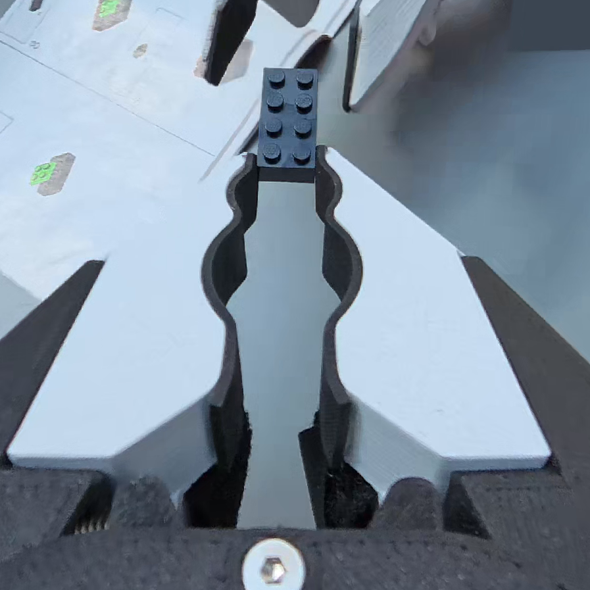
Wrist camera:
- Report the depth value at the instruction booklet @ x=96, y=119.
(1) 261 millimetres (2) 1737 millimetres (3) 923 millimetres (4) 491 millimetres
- 1
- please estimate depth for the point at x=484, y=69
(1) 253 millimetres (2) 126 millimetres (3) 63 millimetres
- 1
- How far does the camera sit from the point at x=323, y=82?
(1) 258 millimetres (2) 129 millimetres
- 1
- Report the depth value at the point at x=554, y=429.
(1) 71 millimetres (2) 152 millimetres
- 1
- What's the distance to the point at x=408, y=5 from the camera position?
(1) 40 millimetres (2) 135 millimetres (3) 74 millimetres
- 2
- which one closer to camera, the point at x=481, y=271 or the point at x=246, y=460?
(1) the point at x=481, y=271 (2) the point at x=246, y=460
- 1
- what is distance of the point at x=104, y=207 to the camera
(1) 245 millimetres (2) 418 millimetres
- 1
